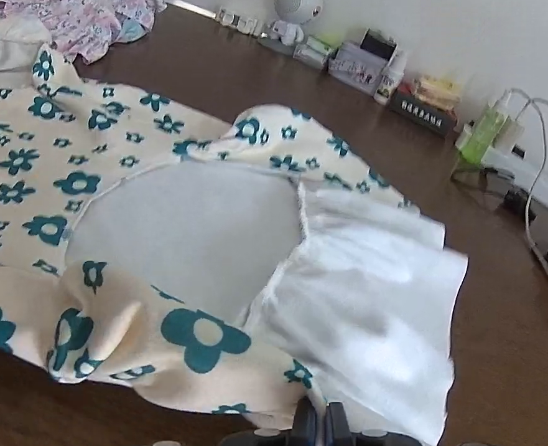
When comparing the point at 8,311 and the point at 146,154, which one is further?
the point at 146,154

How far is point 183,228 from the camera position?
305 millimetres

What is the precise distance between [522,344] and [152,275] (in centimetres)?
28.8

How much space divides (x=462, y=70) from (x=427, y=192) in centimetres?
37.6

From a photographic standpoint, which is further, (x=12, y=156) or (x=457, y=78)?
(x=457, y=78)

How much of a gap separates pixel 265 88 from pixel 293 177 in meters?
0.243

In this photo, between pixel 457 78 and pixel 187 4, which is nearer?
pixel 457 78

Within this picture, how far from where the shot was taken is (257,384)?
14.2 cm

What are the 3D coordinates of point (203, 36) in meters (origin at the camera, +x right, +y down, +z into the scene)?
(-0.119, -0.309, 0.720)

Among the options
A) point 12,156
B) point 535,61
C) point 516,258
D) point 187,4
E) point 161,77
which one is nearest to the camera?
point 12,156

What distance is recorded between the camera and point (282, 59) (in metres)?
0.744

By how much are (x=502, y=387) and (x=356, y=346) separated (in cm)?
13.6

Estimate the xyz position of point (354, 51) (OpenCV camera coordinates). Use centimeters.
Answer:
(12.7, -29.0, 73.6)

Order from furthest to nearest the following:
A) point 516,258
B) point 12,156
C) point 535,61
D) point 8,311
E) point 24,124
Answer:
point 535,61, point 516,258, point 24,124, point 12,156, point 8,311

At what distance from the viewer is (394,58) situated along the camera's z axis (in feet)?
2.347

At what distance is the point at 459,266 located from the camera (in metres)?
0.328

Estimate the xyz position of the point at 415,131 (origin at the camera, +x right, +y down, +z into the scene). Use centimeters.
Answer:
(21.0, -14.2, 67.4)

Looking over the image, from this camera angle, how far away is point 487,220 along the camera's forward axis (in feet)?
1.652

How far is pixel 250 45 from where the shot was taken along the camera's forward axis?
0.754 m

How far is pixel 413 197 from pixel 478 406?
0.847ft

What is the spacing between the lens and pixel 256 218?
33.7cm

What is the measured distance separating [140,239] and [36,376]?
0.115 m

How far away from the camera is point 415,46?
761 millimetres
